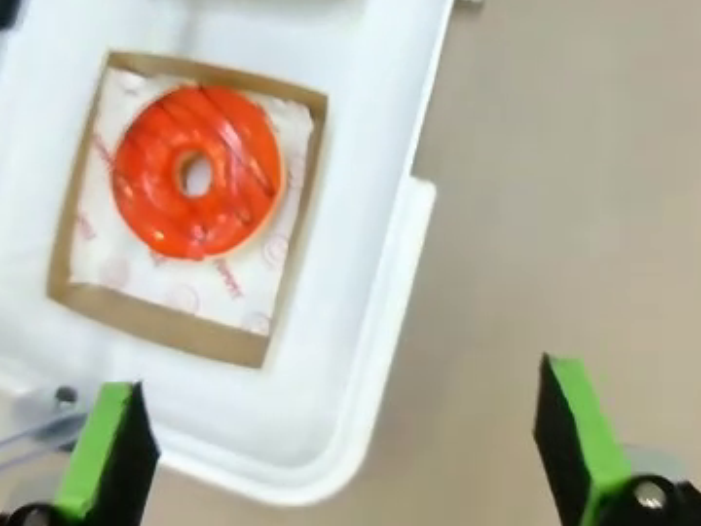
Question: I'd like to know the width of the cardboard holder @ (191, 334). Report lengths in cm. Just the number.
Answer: 13.4

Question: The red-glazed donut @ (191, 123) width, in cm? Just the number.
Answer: 9.2

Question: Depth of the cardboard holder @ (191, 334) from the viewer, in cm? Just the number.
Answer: 36.7

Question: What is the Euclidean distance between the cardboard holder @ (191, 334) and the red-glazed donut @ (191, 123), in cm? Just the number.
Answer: 11.1

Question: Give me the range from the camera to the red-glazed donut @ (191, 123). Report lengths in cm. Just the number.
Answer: 35.4

